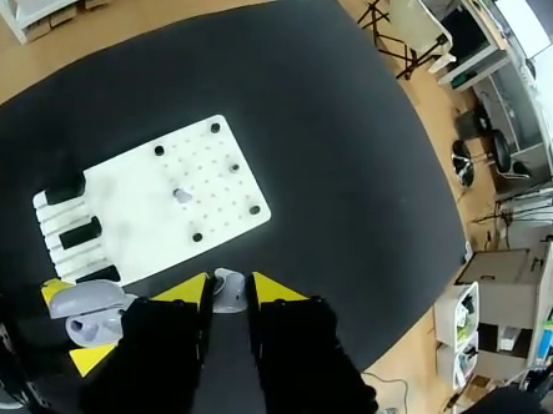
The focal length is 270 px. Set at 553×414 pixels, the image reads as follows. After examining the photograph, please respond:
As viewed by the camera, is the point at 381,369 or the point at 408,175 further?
the point at 381,369

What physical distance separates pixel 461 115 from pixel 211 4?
77.71 inches

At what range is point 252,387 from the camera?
1.061 ft

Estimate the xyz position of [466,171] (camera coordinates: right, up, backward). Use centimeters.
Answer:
(146.9, 22.2, -162.7)

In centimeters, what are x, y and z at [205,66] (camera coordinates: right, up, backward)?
(-10.3, 21.1, -34.6)

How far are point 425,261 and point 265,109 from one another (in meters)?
0.400

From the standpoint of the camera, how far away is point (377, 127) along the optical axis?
434 millimetres

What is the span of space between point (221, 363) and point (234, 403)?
8.1 cm

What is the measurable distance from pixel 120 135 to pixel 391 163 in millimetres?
436

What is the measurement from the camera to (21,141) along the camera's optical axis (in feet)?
0.801

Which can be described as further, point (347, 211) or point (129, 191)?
point (347, 211)

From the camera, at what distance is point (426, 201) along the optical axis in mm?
457

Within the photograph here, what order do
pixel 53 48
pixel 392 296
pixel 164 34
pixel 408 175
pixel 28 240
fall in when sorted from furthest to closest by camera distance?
pixel 53 48
pixel 408 175
pixel 392 296
pixel 164 34
pixel 28 240

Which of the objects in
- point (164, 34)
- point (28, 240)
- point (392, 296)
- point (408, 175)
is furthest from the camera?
point (408, 175)

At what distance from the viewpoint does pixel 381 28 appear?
155.0 cm

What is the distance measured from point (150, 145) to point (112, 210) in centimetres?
9.8

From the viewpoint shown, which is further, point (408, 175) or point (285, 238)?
point (408, 175)

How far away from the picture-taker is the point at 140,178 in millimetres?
299

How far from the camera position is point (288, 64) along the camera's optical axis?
0.391 m

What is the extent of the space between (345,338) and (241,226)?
24.8 centimetres

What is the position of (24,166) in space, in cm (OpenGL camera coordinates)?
(-35.7, 4.8, -24.5)

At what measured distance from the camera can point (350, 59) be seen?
43.7 cm

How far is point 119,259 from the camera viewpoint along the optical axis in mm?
281
